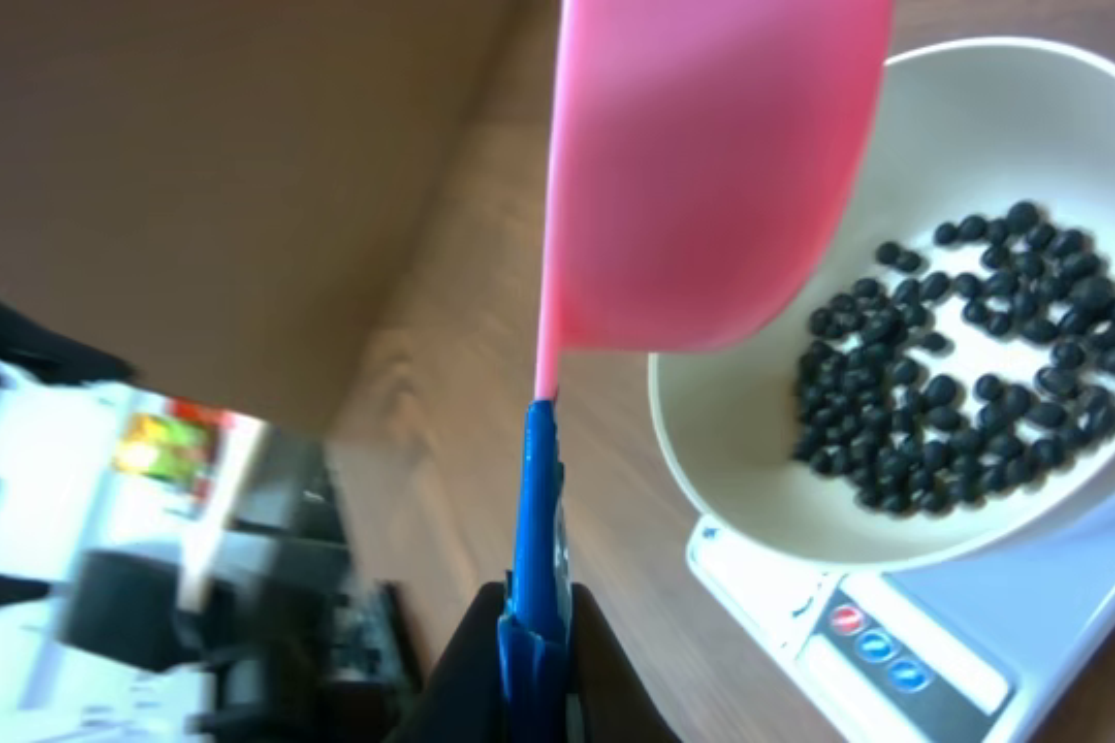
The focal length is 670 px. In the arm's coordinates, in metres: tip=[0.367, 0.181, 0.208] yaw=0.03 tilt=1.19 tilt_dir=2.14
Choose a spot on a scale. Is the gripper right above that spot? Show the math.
Scale: at (909, 649)
Where the gripper would land: (1057, 678)
Offset right in the image ~ -0.044 m
Offset up in the image ~ 0.011 m
Image right, in the arm's axes = (cos(yaw), sin(yaw)) = (cos(0.03), sin(0.03)) = (1.000, 0.030)
Image up, in the arm's axes = (-sin(yaw), cos(yaw)) = (-0.030, 1.000)
Move = offset right * image right + offset up * image up = -0.044 * (1.000, 0.030) + 0.011 * (-0.030, 1.000) = (-0.044, 0.010) m
Target = tip + move = (0.367, 0.181) + (-0.044, 0.010) = (0.323, 0.191) m
Length of the move = sqrt((-0.044)**2 + 0.010**2) = 0.045 m
Lined up (within 0.02 m)? 0.045 >= 0.02, so no
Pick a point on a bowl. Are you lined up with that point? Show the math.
Bowl: at (1014, 120)
Where the gripper would land: (1057, 678)
Offset right in the image ~ 0.055 m (measured in the arm's xy plane; from this camera angle, the point appears left of the landing spot)
Offset up in the image ~ 0.151 m
Image right, in the arm's axes = (cos(yaw), sin(yaw)) = (cos(0.03), sin(0.03)) = (1.000, 0.030)
Image up, in the arm's axes = (-sin(yaw), cos(yaw)) = (-0.030, 1.000)
Move = offset right * image right + offset up * image up = 0.055 * (1.000, 0.030) + 0.151 * (-0.030, 1.000) = (0.050, 0.153) m
Target = tip + move = (0.367, 0.181) + (0.050, 0.153) = (0.417, 0.334) m
Length of the move = sqrt(0.050**2 + 0.153**2) = 0.161 m
Lined up (within 0.02 m)? 0.161 >= 0.02, so no
